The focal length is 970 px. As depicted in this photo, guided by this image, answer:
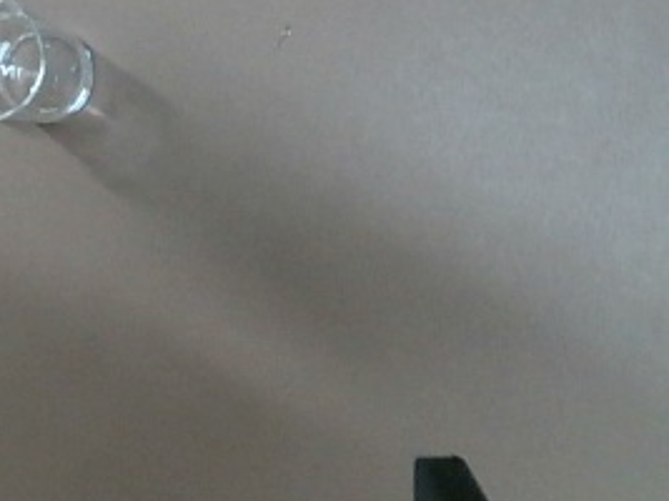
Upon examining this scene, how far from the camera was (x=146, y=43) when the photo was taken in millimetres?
419

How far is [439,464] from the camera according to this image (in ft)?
0.491

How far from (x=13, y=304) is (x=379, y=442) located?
0.568 feet

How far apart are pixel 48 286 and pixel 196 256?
0.072 metres

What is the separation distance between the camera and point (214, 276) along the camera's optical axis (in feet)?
1.387

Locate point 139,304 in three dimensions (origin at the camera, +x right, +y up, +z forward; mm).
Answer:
(-87, -24, 428)

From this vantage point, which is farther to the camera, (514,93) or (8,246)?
(8,246)

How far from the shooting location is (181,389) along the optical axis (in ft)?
1.407

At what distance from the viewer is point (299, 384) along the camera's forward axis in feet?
1.381

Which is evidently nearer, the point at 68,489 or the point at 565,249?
the point at 565,249

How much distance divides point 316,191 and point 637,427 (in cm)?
15.3

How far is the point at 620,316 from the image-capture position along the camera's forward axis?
0.401m

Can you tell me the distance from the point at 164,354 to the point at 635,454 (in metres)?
0.193

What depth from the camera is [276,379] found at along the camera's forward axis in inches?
16.63

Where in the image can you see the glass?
(18, 66)

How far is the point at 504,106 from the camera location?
1.316ft

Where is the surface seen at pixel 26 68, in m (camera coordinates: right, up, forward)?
(-0.141, 0.082, 0.424)
